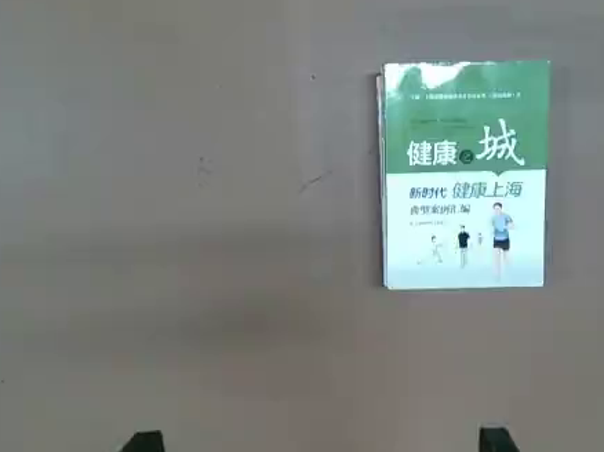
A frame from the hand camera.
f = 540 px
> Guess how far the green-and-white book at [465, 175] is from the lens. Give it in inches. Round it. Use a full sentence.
Looking through the camera, the green-and-white book at [465, 175] is about 22 in away.
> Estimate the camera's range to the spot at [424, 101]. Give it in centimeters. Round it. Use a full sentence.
Along the camera's viewing axis, the spot at [424, 101] is 55 cm out.
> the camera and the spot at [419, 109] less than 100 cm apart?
yes
